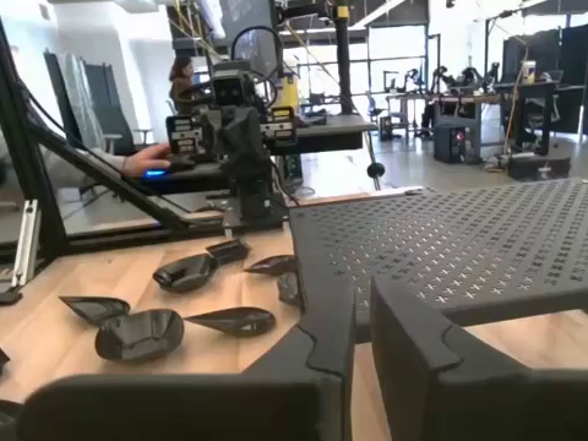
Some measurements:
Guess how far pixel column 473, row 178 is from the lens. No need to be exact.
151 in.
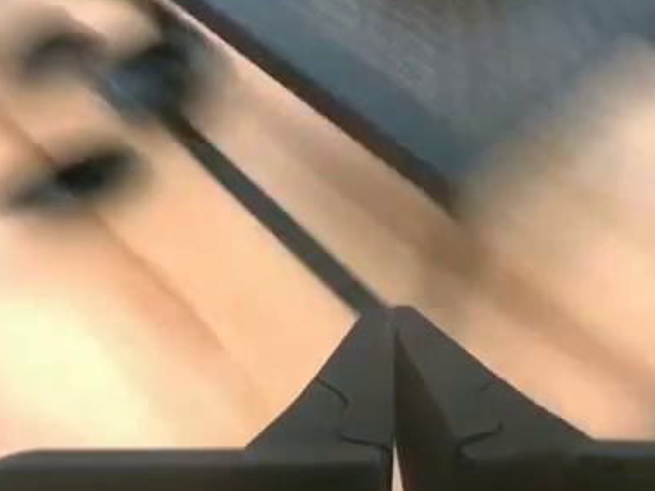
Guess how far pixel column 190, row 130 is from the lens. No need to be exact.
15 in.
